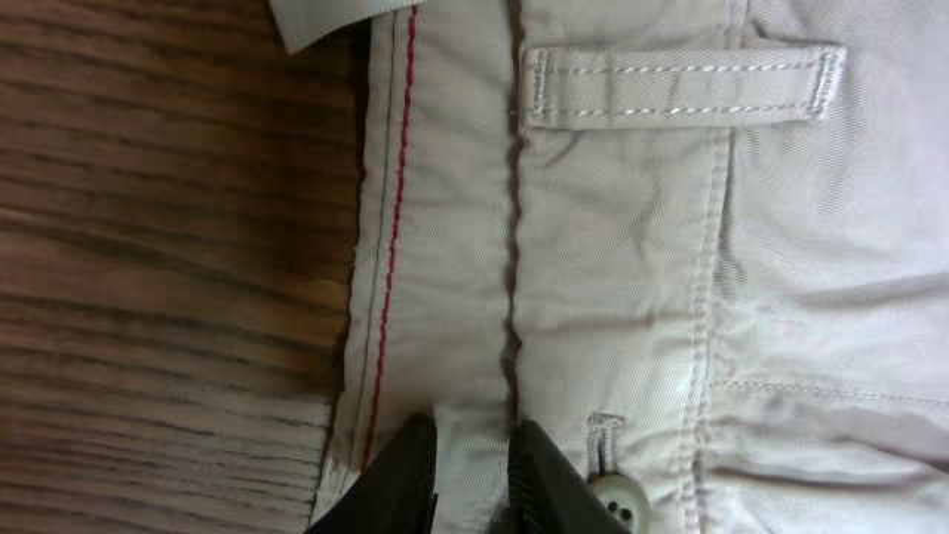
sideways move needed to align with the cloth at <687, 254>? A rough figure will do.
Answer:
Something like 0.04 metres to the right.
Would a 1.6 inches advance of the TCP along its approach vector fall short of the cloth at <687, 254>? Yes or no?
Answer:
No
